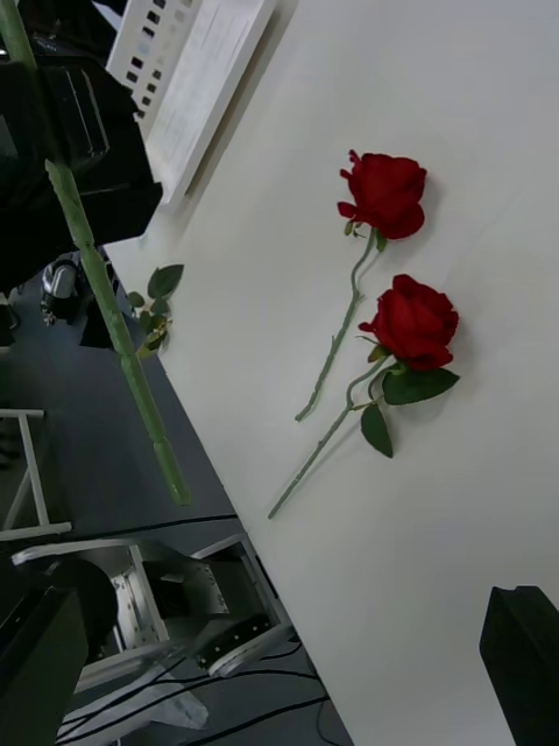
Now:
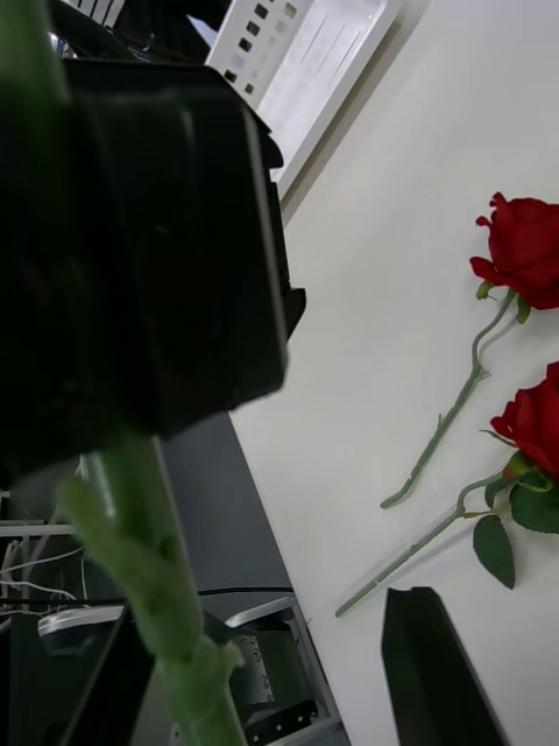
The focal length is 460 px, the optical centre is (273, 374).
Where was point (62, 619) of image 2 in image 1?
[28, 553]
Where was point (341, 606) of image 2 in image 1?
[272, 509]
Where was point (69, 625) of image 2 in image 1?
[36, 555]
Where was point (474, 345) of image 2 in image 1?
[352, 276]
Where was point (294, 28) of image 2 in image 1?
[192, 16]
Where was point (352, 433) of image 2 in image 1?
[268, 365]
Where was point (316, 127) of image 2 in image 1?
[217, 107]
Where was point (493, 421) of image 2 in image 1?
[361, 326]
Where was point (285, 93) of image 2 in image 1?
[190, 77]
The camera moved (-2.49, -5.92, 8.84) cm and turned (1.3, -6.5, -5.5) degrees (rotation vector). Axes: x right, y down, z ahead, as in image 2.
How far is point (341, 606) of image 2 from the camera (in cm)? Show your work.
Match in image 1: (272, 509)
Lens distortion: small
Corrected for the turn = (272, 509) rotated by (-1.3, 6.5, 5.5) degrees = (311, 523)
Shift in y = 523 - 606 = -83 px
Pixels from centre = 523 - 374 = 149 px
Depth = (focal length * move down - pixels from centre * move ahead) / shift = (460 * (-5.92) - 149 * 8.84) / (-83) = (-2723.2 - 1317.16) / (-83) = -4040.36 / (-83) = 48.7 cm
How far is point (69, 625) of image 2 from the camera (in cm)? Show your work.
Match in image 1: (36, 555)
Lens distortion: small
Corrected for the turn = (36, 555) rotated by (-1.3, 6.5, 5.5) degrees = (81, 537)
Shift in y = 537 - 625 = -88 px
Pixels from centre = 537 - 374 = 163 px
Depth = (focal length * move down - pixels from centre * move ahead) / shift = (460 * (-5.92) - 163 * 8.84) / (-88) = (-2723.2 - 1440.92) / (-88) = -4164.12 / (-88) = 47.3 cm
